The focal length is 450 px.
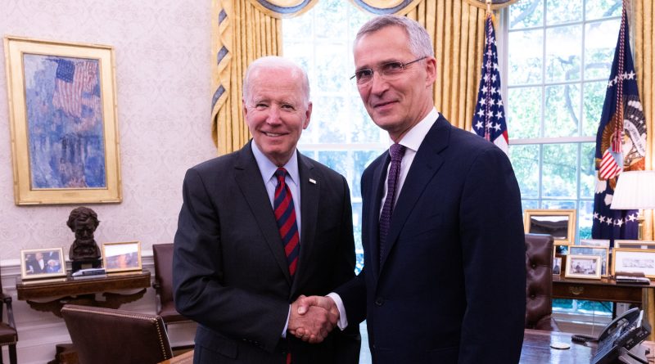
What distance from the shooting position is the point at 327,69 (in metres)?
5.28

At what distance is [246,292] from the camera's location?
1467 mm

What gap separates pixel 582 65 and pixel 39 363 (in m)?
6.13

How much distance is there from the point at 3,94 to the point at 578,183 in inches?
225

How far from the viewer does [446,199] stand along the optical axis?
49.4 inches

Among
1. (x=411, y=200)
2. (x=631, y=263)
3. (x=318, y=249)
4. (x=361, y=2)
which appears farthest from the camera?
(x=361, y=2)

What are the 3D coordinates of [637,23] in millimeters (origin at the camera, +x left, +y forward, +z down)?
(-2844, 4176, -1458)

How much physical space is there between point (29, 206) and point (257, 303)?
12.4ft

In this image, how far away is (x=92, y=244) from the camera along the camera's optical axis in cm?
412

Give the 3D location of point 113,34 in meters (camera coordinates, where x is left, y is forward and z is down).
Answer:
(2.14, 4.54, -1.47)

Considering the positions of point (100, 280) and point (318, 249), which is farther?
point (100, 280)

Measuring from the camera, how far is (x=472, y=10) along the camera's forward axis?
185 inches

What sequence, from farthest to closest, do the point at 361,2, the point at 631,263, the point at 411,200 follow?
the point at 361,2
the point at 631,263
the point at 411,200

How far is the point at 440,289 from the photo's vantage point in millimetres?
1281

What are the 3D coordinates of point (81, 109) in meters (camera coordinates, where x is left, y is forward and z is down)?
(2.38, 4.40, -0.71)

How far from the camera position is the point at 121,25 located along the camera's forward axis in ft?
15.0

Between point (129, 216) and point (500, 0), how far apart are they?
440 cm

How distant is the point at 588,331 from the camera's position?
15.2 ft

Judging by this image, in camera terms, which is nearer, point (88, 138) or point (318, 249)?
point (318, 249)

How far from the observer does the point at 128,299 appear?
430 centimetres

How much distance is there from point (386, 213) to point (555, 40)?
4.43m

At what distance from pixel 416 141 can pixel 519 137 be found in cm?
410

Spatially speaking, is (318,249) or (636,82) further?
(636,82)
